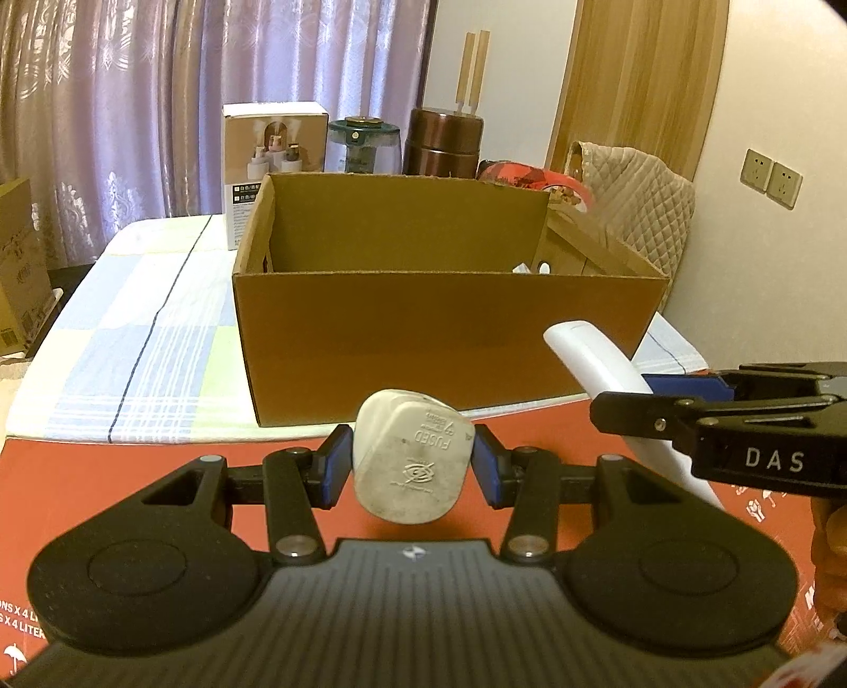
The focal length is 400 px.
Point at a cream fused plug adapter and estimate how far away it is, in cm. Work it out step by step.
Position in the image: (413, 445)
Opposite edges: (353, 447), (466, 469)
Span in the image = √((466 - 353)² + (469 - 447)²) = 115 px
True span ≈ 4.2 cm
Distance from the camera = focal length × true span / span in the image = 400 × 4.2 / 115 = 14.6 cm
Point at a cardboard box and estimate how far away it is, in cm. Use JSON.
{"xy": [369, 282], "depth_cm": 21.6}
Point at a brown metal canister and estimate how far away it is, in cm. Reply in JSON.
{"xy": [442, 142], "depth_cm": 50.4}
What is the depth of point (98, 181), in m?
1.029
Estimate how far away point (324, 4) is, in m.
0.938
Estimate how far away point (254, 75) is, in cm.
105.2
